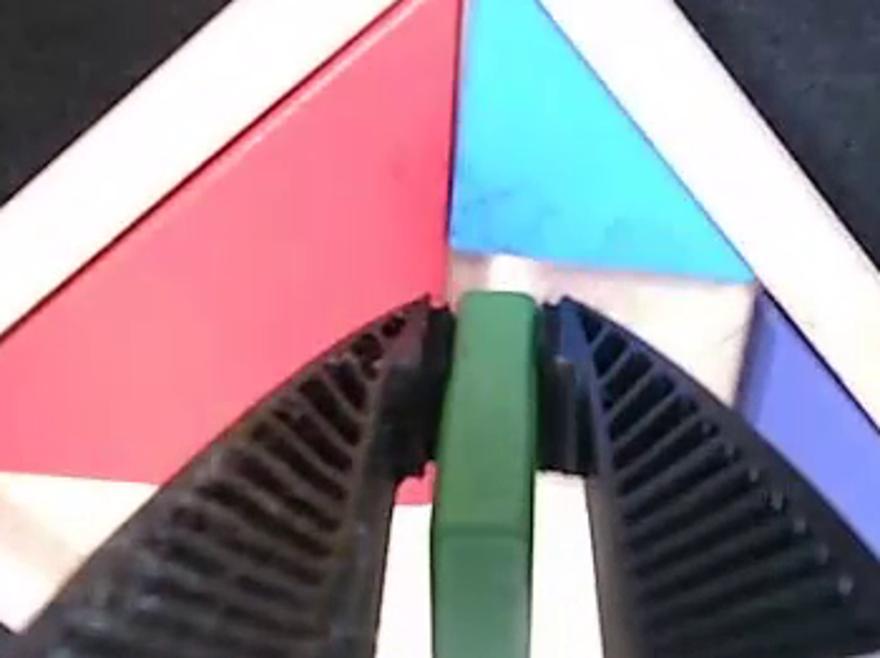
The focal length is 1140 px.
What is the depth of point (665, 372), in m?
0.114
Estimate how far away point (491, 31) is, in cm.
12.4
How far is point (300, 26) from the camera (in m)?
0.124
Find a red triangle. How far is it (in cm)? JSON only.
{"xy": [250, 262], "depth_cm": 13.5}
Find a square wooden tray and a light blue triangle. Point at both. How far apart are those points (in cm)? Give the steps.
Square wooden tray: pixel (225, 48), depth ≈ 12.5 cm
Light blue triangle: pixel (561, 184), depth ≈ 13.2 cm
Gap in the image plane ≈ 4.0 cm
Depth gap = 13.2 - 12.5 = 0.7 cm
Distance = √(gap in the image plane² + depth gap²) = √(4.0² + 0.7²) = 4.1 cm
